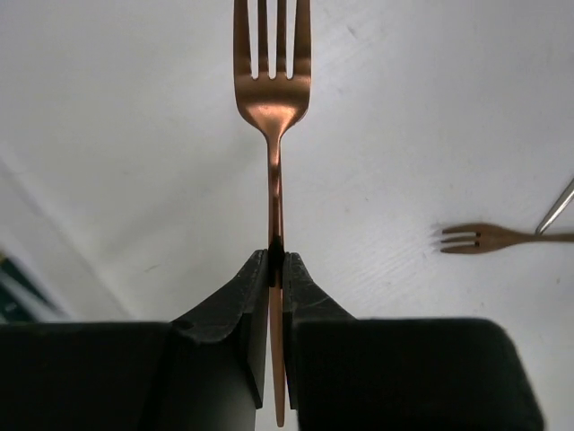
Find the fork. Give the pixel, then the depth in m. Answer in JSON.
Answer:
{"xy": [273, 108], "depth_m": 0.125}

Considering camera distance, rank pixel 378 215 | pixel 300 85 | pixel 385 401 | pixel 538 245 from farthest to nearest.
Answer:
1. pixel 538 245
2. pixel 378 215
3. pixel 300 85
4. pixel 385 401

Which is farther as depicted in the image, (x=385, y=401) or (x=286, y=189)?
(x=286, y=189)

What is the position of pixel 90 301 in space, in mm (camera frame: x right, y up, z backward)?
(-130, -52, -227)

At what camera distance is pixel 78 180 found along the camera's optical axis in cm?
21.7

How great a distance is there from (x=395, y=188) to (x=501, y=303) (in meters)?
0.135

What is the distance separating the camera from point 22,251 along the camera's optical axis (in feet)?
0.708

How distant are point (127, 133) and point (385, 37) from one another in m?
0.174

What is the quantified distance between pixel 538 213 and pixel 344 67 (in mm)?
185

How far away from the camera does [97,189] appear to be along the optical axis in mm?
219

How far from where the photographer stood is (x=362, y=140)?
23.6cm

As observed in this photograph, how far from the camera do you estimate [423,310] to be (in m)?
0.269

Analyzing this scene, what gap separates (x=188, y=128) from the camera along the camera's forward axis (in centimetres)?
22.0

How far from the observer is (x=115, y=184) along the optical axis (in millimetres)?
220

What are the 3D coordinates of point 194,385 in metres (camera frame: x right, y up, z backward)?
(-0.013, -0.022, -0.047)

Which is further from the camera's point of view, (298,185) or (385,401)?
(298,185)

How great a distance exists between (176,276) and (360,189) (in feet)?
0.456

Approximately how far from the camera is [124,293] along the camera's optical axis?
0.235 meters
